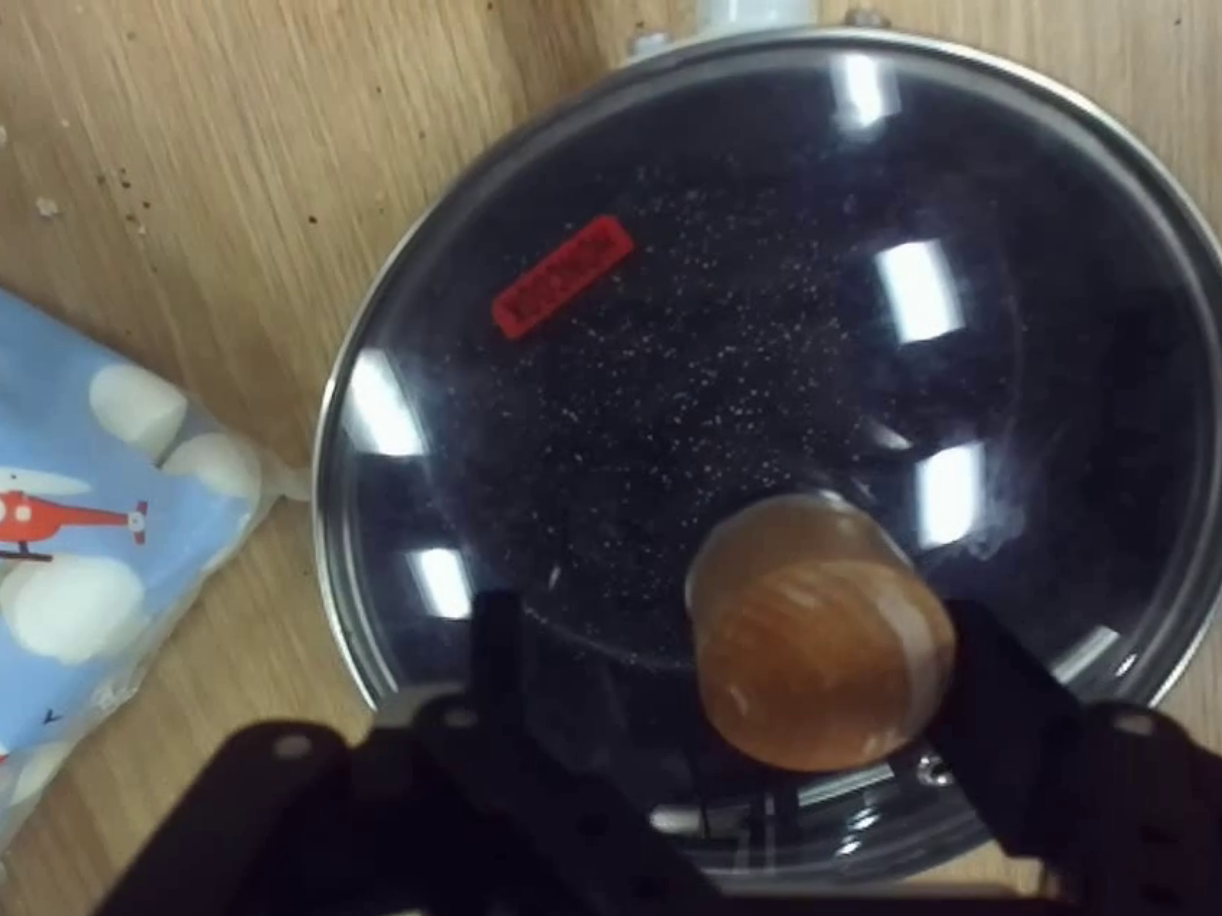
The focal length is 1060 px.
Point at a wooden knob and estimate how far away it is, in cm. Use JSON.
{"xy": [824, 657], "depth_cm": 14.0}
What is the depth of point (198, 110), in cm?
24.4
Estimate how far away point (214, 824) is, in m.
0.101
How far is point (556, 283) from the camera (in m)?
0.182
